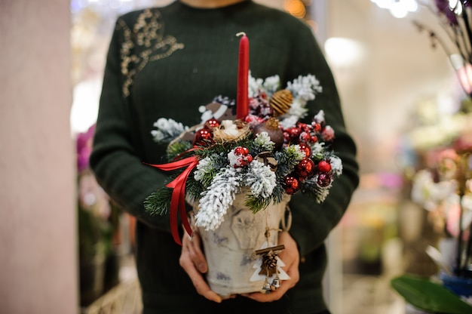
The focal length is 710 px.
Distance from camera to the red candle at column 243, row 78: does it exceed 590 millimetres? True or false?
true
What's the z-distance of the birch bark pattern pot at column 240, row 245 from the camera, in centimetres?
124.8 centimetres
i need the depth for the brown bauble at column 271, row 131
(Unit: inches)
46.5 inches
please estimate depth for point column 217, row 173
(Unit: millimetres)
1130 millimetres
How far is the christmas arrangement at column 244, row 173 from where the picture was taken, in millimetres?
1129 millimetres
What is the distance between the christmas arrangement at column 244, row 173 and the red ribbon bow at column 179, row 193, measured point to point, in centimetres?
12.3 centimetres
